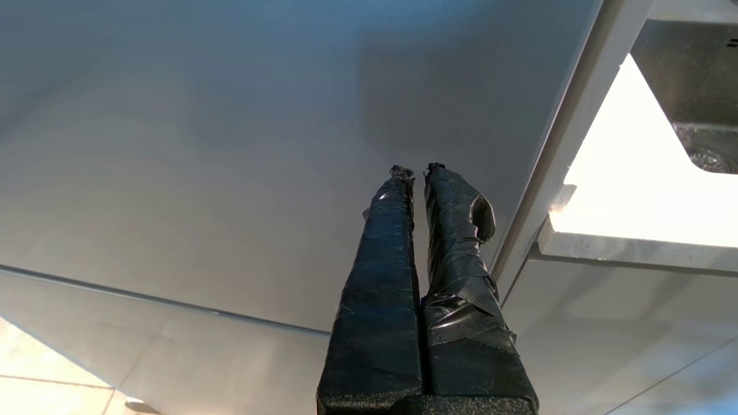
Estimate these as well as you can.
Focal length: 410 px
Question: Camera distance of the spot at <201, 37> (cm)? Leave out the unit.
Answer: 17.7

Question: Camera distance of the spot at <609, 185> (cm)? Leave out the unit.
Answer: 42.8

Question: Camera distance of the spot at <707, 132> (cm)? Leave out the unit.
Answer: 81.1

